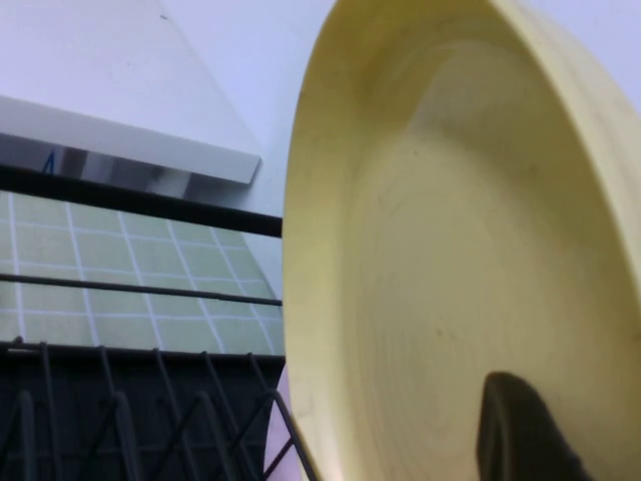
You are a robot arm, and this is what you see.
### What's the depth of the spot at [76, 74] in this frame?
Approx. 22.6 inches.

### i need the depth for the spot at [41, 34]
Approx. 24.4 inches.

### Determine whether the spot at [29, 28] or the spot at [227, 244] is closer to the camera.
The spot at [227, 244].

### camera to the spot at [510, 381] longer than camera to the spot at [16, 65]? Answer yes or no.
No.

